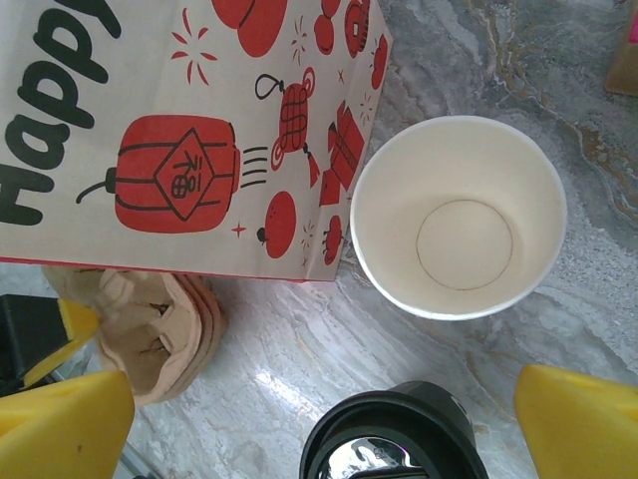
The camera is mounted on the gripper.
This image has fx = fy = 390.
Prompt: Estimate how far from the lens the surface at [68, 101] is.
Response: About 10.0 cm

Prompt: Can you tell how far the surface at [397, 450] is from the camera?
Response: About 16.4 cm

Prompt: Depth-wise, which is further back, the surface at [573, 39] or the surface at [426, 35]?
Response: The surface at [426, 35]

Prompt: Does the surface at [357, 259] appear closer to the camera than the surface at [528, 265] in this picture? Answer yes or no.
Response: No

